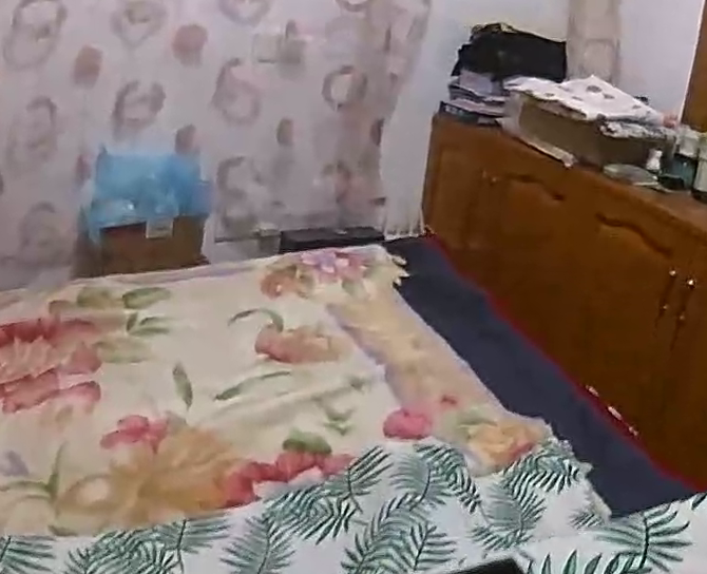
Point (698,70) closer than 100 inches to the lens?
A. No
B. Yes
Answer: B
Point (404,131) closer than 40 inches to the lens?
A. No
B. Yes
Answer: A
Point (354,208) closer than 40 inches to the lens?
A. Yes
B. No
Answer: B
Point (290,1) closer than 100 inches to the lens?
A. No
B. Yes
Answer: B
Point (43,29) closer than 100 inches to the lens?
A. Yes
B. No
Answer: A
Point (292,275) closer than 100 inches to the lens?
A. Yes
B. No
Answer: A
